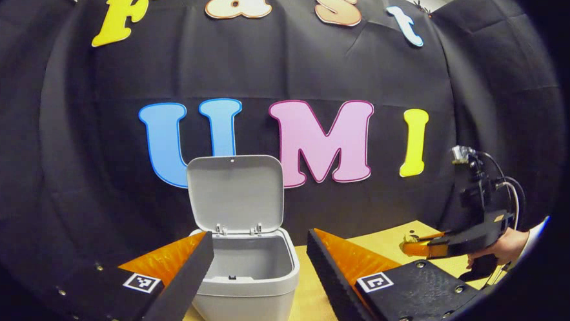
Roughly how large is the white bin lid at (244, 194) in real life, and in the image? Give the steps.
Actual span: about 19.8 cm
Opposite edges: (189, 197), (283, 192)
Span in the image = sqrt((283 - 189)^2 + (197 - 192)^2) = 94 px
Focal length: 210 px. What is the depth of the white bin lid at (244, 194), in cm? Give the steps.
Distance from the camera = focal length * actual span / span in the image = 210 * 19.8 / 94 = 44.2 cm
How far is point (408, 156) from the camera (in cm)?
65.0
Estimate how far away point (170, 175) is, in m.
0.621
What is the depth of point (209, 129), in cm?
62.4
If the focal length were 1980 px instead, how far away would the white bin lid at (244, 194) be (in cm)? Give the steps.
Distance from the camera = focal length * actual span / span in the image = 1980 * 19.8 / 94 = 417.1 cm
